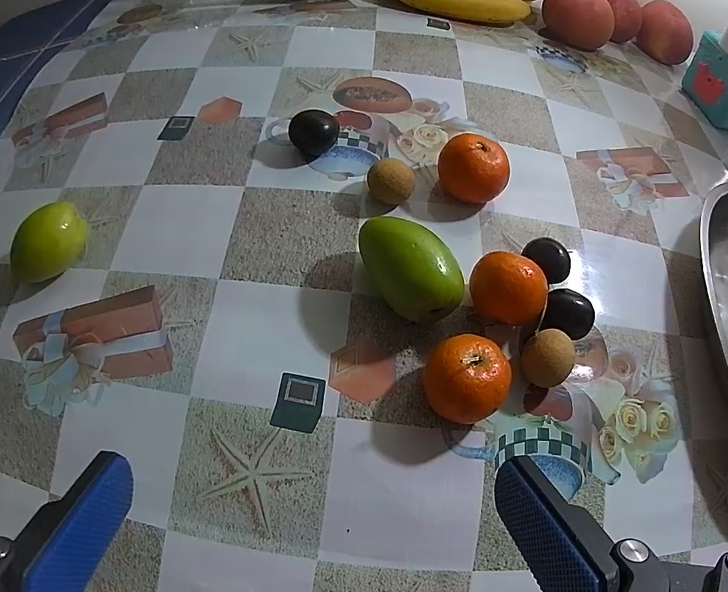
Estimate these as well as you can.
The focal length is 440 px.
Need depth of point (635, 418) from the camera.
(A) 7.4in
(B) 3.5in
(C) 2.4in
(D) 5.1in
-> (A)
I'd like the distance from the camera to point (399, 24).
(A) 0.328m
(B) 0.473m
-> (A)
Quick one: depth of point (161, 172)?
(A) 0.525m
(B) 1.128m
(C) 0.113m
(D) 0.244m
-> (D)
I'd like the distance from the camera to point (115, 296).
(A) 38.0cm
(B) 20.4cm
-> (B)
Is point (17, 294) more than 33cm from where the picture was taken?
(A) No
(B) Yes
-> (A)
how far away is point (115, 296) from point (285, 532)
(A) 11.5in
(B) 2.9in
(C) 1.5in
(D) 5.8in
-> (D)
